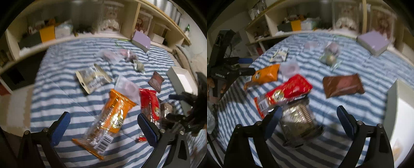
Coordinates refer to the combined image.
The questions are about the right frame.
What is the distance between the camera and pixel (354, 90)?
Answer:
132 mm
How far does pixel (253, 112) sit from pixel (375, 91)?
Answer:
267 mm
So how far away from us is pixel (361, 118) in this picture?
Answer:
107 mm
